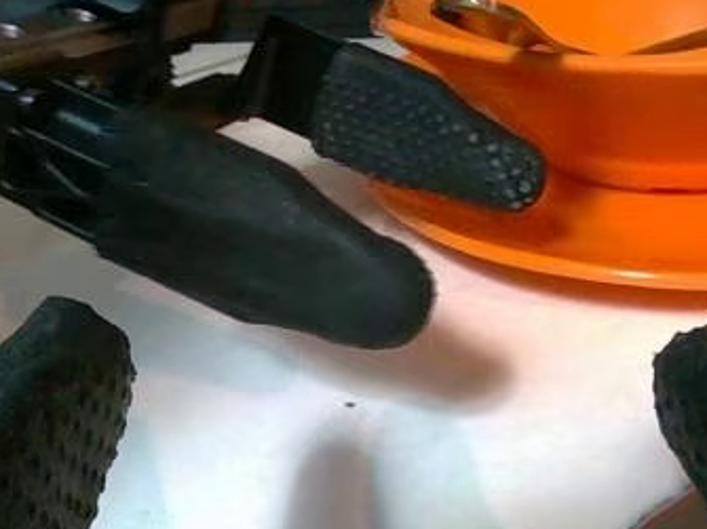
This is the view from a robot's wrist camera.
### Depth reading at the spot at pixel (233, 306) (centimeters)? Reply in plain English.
In camera coordinates, the spot at pixel (233, 306) has a depth of 14.1 centimeters.

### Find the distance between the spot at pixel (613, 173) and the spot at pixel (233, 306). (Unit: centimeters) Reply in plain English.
A string stretched from the spot at pixel (613, 173) to the spot at pixel (233, 306) would measure 12.7 centimeters.

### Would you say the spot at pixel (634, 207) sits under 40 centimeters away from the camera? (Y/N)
Y

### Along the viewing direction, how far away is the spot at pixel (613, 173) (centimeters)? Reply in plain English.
The spot at pixel (613, 173) lies at roughly 22.5 centimeters from the camera.

